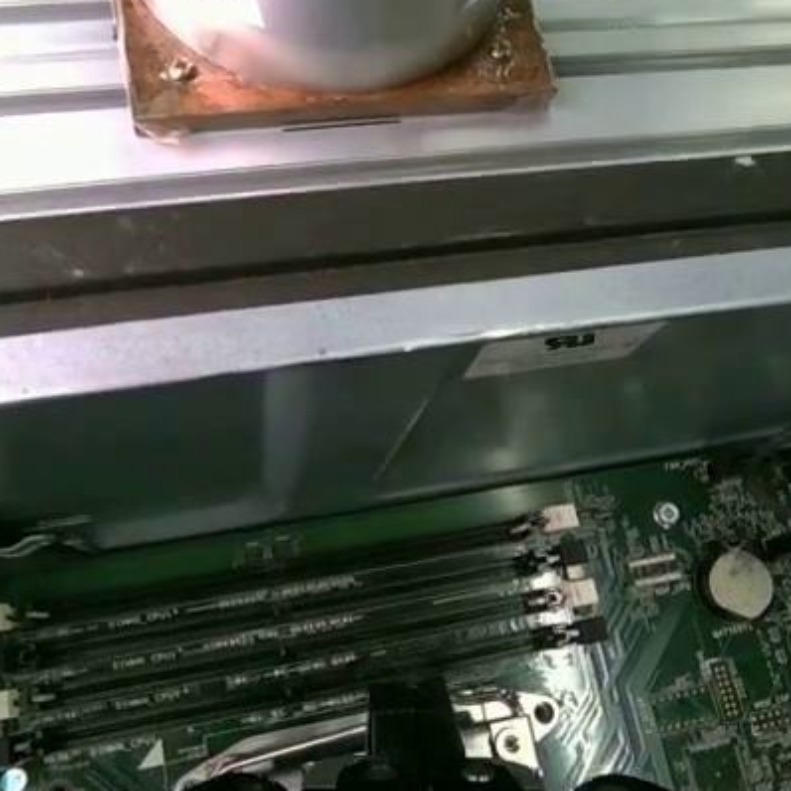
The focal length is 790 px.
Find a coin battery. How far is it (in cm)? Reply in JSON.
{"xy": [734, 583], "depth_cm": 22.7}
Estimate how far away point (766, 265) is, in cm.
8.8
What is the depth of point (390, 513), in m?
0.22
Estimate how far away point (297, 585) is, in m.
0.21
